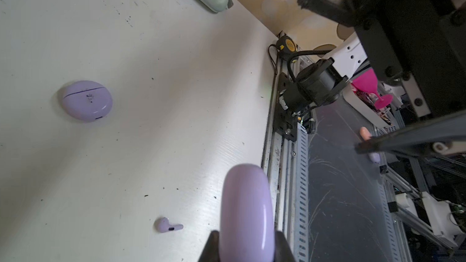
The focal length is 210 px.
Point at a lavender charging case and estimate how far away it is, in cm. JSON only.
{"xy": [86, 101], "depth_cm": 25.2}
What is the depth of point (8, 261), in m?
0.183
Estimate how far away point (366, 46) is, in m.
0.169
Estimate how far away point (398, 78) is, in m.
0.155
